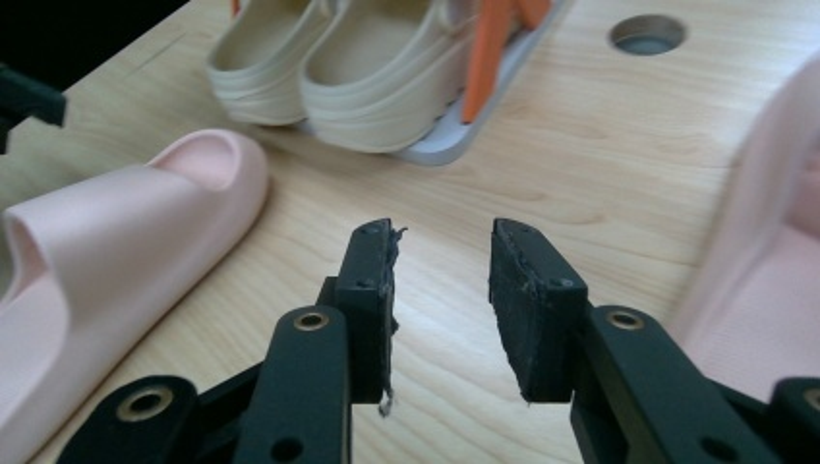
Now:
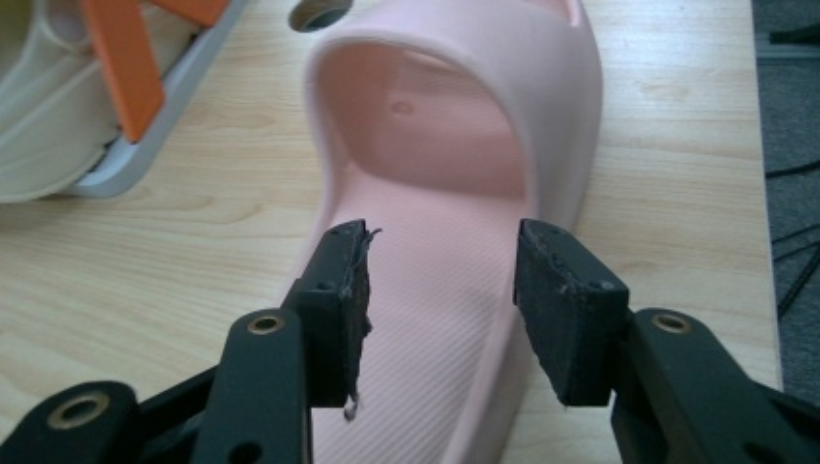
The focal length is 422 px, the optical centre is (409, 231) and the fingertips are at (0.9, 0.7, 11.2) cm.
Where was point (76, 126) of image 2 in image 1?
[429, 99]
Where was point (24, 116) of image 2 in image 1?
[406, 83]
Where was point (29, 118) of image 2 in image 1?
[409, 86]
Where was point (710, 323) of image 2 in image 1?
out of view
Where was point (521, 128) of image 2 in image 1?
out of view
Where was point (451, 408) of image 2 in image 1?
out of view
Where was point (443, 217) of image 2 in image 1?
out of view
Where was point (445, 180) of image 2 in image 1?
out of view
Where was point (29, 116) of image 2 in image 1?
[409, 84]
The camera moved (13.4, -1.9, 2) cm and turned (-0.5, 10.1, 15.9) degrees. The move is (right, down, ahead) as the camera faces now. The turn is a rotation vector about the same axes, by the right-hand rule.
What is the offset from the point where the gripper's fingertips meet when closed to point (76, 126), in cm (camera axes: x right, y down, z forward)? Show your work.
In image 1: (429, 99)
Lens distortion: small
With the camera's turn undone = (429, 99) rotated by (0.5, -10.1, -15.9) degrees = (317, 103)
Parallax in x = 317 − 76 = 241 px
Pixels from centre = 317 − 409 = -92 px
Depth = (focal length × move right − pixels from centre × move ahead) / parallax = (422 × 13.4 − (-92) × 2) / 241 = (5654.8 − (-184)) / 241 = 5838.8 / 241 = 24.2 cm
Right of the camera ≈ -19.3 cm
Down from the camera ≈ -6.1 cm
Offset = (right, down, depth) − fingertips = (-19.3, -6.1, 24.2) − (0.9, 0.7, 11.2) = (-20.2, -6.8, 13.0) cm
Is that point where the fingertips would close? no
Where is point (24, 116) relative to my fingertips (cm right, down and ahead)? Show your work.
In image 1: (406, 83)
Lens distortion: small
With the camera's turn undone = (406, 83) rotated by (0.5, -10.1, -15.9) degrees = (289, 92)
Parallax in x = 289 − 24 = 265 px
Pixels from centre = 289 − 409 = -120 px
Depth = (focal length × move right − pixels from centre × move ahead) / parallax = (422 × 13.4 − (-120) × 2) / 265 = (5654.8 − (-240)) / 265 = 5894.8 / 265 = 22.2 cm
Right of the camera ≈ -20.4 cm
Down from the camera ≈ -6.1 cm
Offset = (right, down, depth) − fingertips = (-20.4, -6.1, 22.2) − (0.9, 0.7, 11.2) = (-21.3, -6.8, 11.0) cm
Is that point where the fingertips would close? no
